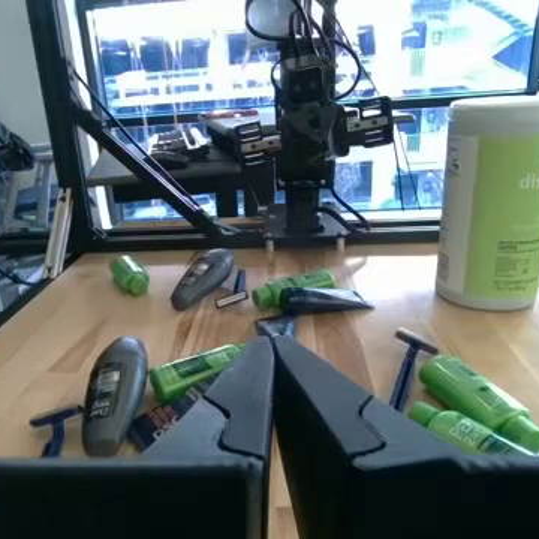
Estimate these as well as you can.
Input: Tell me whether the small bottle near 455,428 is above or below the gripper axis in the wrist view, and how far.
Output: down 151 mm
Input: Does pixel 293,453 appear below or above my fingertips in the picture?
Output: below
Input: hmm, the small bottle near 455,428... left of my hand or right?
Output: right
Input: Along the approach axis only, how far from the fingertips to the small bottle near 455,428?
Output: roughly 160 mm
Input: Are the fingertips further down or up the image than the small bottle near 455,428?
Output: up
